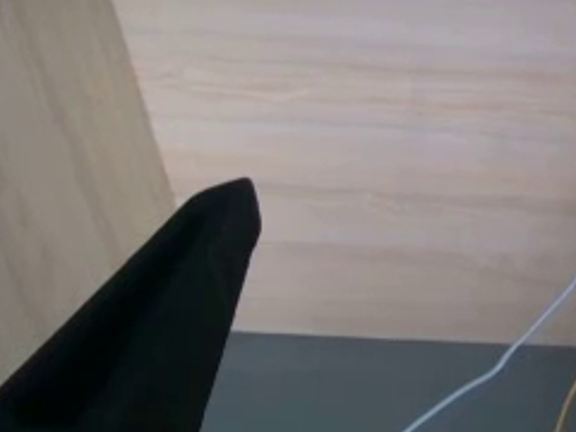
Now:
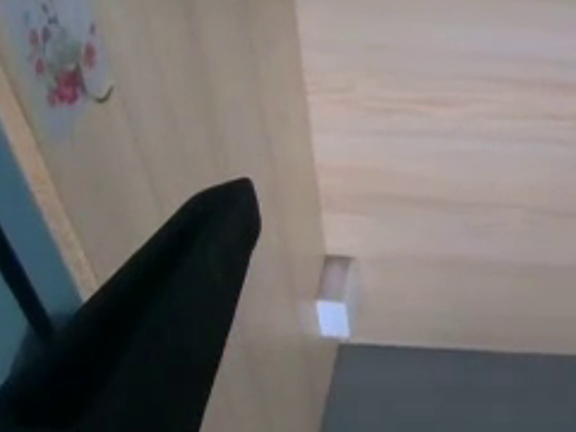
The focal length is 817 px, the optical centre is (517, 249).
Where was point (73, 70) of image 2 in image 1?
out of view
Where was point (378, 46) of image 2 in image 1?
[195, 28]
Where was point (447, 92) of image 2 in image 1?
[272, 74]
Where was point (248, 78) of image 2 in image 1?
[20, 54]
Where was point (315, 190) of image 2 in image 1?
[158, 172]
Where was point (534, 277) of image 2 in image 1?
[396, 261]
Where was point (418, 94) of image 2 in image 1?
[244, 76]
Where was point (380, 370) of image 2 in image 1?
[256, 354]
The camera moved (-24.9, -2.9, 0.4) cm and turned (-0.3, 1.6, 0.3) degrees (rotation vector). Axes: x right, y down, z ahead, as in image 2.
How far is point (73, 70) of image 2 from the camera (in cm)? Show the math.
Same point in image 1: out of view, so can't triangulate
Depth by eye ≈ 44.8 cm
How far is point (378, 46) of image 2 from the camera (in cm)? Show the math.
Same point in image 1: (195, 28)
Lens distortion: small
Without the rotation = (195, 28) rotated by (0.3, -1.6, -0.3) degrees = (167, 23)
Parallax in x = 167 - 378 = -211 px
Pixels from centre = 167 - 517 = -350 px
Depth = (focal length * move right - pixels from centre * move ahead) / parallax = (817 * (-24.9) - (-350) * 0.4) / (-211) = (-20343.3 - (-140)) / (-211) = -20203.3 / (-211) = 95.8 cm
